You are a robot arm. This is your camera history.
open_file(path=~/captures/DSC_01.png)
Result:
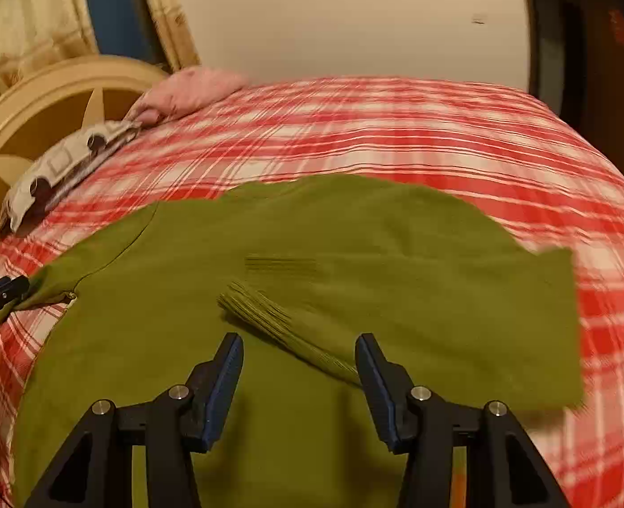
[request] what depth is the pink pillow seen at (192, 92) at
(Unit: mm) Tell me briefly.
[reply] Roughly 901 mm.
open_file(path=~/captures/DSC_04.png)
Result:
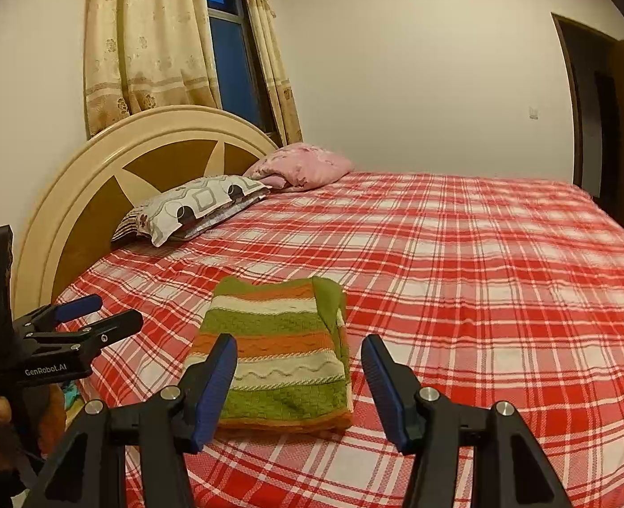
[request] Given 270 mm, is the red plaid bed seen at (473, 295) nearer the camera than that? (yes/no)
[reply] no
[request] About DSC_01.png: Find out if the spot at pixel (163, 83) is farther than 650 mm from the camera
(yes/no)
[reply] yes
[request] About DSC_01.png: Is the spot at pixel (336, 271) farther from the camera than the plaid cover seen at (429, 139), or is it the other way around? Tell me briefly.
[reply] The plaid cover seen at (429, 139) is more distant.
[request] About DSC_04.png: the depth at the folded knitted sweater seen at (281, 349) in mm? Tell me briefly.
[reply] Somewhere near 300 mm.
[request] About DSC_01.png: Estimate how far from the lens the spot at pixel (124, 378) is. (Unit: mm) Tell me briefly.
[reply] The spot at pixel (124, 378) sits about 157 mm away.
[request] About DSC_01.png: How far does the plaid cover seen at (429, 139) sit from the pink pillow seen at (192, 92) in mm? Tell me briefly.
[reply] approx 966 mm
